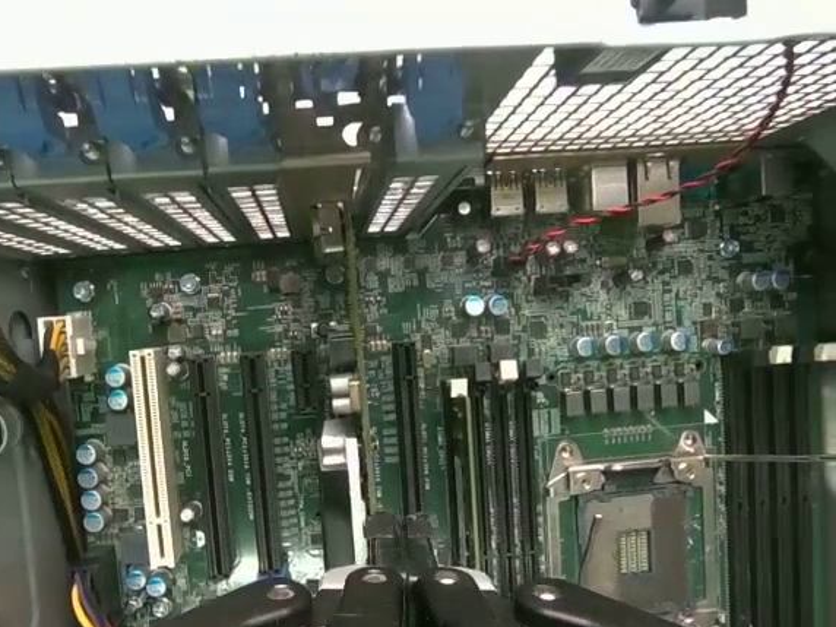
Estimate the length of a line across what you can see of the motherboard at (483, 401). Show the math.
Actual size ≈ 27.6 cm
Edge pixels: (70, 400), (722, 403)
Size in pixels = √((722 − 70)² + (403 − 400)²) = 652 px
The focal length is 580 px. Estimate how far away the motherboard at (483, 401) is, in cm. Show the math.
Distance = focal length × actual size / size in pixels = 580 × 27.6 / 652 = 24.6 cm
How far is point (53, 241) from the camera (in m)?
0.19
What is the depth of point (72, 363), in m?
0.21
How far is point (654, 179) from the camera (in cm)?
21.3
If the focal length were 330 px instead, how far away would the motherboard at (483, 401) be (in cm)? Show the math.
Distance = focal length × actual size / size in pixels = 330 × 27.6 / 652 = 14.0 cm
